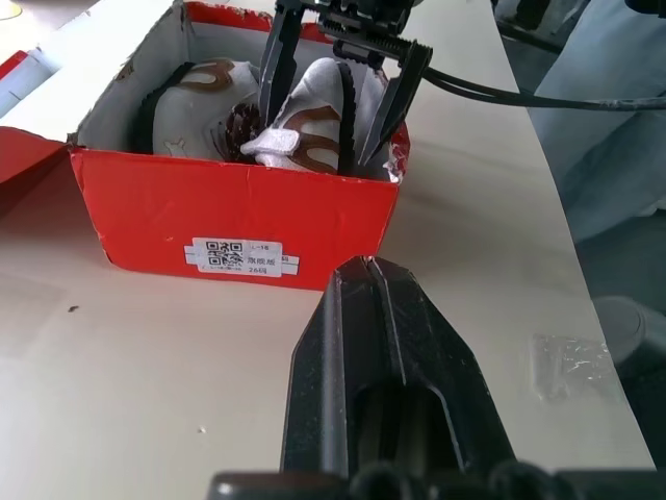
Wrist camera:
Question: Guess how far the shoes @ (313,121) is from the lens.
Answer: Roughly 22.8 cm.

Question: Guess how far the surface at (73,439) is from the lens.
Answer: Roughly 16.0 cm.

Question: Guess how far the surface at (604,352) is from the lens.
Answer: Roughly 22.8 cm.

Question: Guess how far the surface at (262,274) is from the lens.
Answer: Roughly 21.7 cm.

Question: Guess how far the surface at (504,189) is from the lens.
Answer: Roughly 31.8 cm.

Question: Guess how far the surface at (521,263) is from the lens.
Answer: Roughly 26.7 cm.

